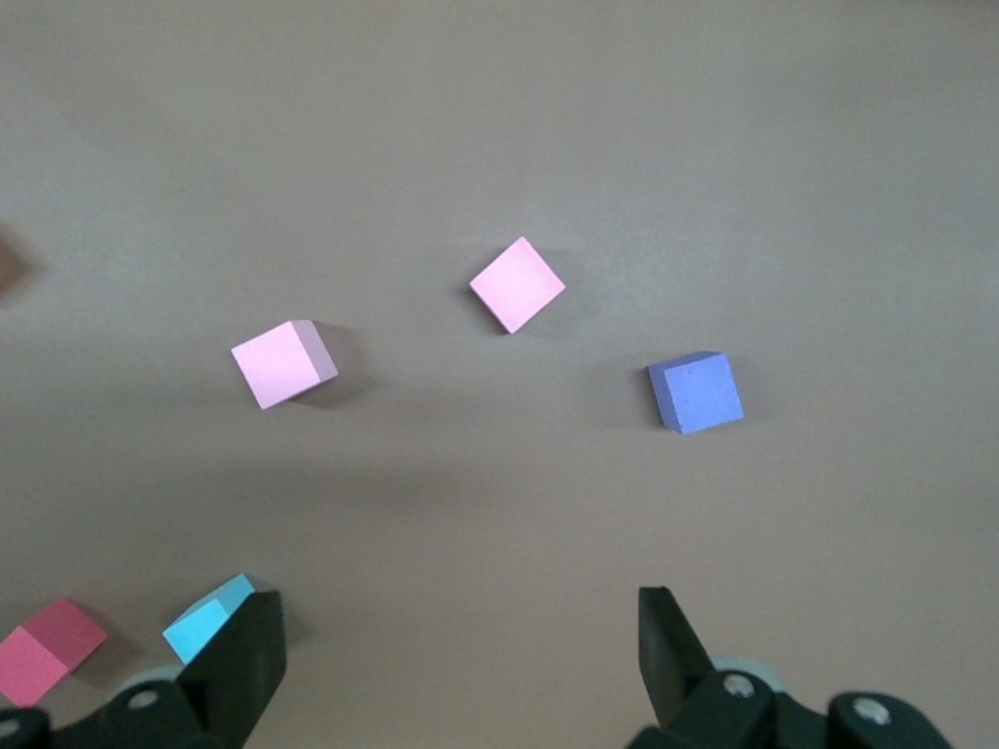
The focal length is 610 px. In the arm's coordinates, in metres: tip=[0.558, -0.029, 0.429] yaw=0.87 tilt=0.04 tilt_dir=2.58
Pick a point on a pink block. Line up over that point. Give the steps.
Pink block: pixel (519, 281)
Going straight down, the gripper lands at: (490, 404)
Error right in the image: about 0.027 m
Error up in the image: about 0.114 m
Image right, in the arm's axes = (cos(yaw), sin(yaw)) = (cos(0.87), sin(0.87)) = (0.645, 0.764)
Image up, in the arm's axes = (-sin(yaw), cos(yaw)) = (-0.764, 0.645)
Move = error right * image right + error up * image up = 0.027 * (0.645, 0.764) + 0.114 * (-0.764, 0.645) = (-0.070, 0.094) m
Goal = tip + move = (0.558, -0.029) + (-0.070, 0.094) = (0.488, 0.065) m
Length of the move = sqrt((-0.070)^2 + 0.094^2) = 0.117 m
Lined up already (within 0.02 m)? 0.117 >= 0.02, so no
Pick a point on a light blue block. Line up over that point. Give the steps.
Light blue block: pixel (695, 389)
Going straight down, the gripper lands at: (490, 404)
Error right in the image: about 0.181 m
Error up in the image: about 0.018 m
Image right, in the arm's axes = (cos(yaw), sin(yaw)) = (cos(0.87), sin(0.87)) = (0.645, 0.764)
Image up, in the arm's axes = (-sin(yaw), cos(yaw)) = (-0.764, 0.645)
Move = error right * image right + error up * image up = 0.181 * (0.645, 0.764) + 0.018 * (-0.764, 0.645) = (0.103, 0.150) m
Goal = tip + move = (0.558, -0.029) + (0.103, 0.150) = (0.661, 0.121) m
Length of the move = sqrt(0.103^2 + 0.150^2) = 0.182 m
Lined up already (within 0.02 m)? 0.182 >= 0.02, so no
